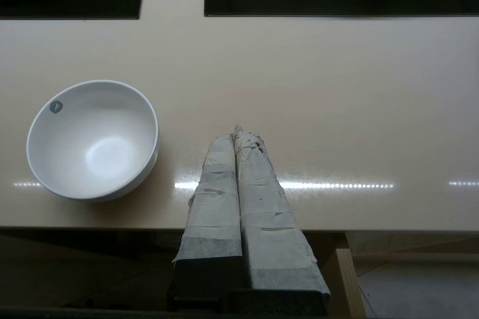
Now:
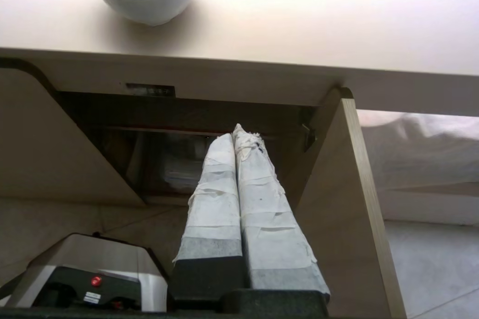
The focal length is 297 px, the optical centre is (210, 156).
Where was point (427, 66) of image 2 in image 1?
[428, 221]
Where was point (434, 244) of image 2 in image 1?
[442, 284]
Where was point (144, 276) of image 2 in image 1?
out of view
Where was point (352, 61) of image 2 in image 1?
[343, 221]
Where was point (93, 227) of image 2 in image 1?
[88, 285]
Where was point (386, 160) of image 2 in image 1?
hidden
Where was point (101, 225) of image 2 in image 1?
[95, 283]
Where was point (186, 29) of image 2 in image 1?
[152, 191]
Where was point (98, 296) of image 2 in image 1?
out of view
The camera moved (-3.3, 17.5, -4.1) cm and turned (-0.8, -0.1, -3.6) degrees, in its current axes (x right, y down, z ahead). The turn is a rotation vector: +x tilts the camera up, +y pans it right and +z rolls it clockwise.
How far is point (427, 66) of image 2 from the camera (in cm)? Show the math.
Match in image 1: (428, 221)
Lens distortion: small
With the camera's turn undone = (428, 221) rotated by (0.8, 0.1, 3.6) degrees = (424, 230)
Shift in y = 230 - 66 = 164 px
Pixels from centre = 230 - 156 = 74 px
Depth = (focal length × move down - pixels from centre × move ahead) / shift = (297 × 17.5 - 74 × (-4.1)) / 164 = (5197.5 - (-303.4)) / 164 = 5500.9 / 164 = 33.5 cm
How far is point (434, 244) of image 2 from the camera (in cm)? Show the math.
Match in image 1: (442, 284)
Lens distortion: small
With the camera's turn undone = (442, 284) rotated by (0.8, 0.1, 3.6) degrees = (433, 294)
Shift in y = 294 - 244 = 50 px
Pixels from centre = 294 - 156 = 138 px
Depth = (focal length × move down - pixels from centre × move ahead) / shift = (297 × 17.5 - 138 × (-4.1)) / 50 = (5197.5 - (-565.8)) / 50 = 5763.3 / 50 = 115.3 cm
